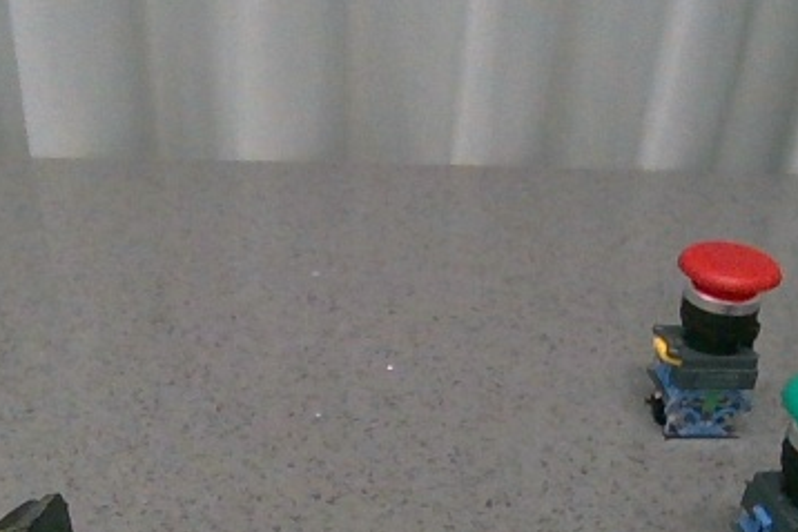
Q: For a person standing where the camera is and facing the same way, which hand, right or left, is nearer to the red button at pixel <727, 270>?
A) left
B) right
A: B) right
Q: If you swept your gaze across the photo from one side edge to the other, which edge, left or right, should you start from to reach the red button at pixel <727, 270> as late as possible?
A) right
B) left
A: B) left
